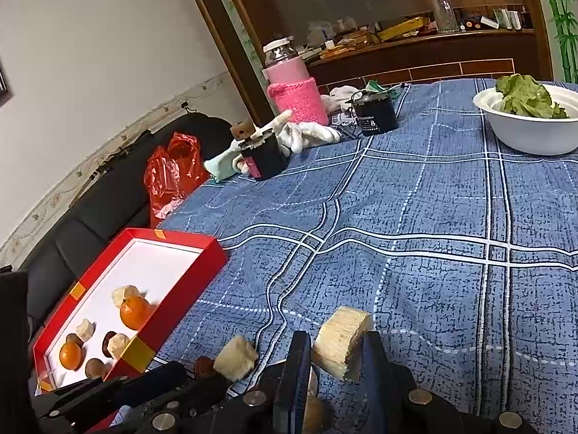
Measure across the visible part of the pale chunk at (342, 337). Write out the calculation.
True size ≈ 2.9 cm
Edges: (331, 375), (351, 307)
Apparent size = √((351 - 331)² + (375 - 307)²) = 71 px
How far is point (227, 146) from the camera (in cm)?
136.8
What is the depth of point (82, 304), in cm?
34.2
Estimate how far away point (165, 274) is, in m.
0.313
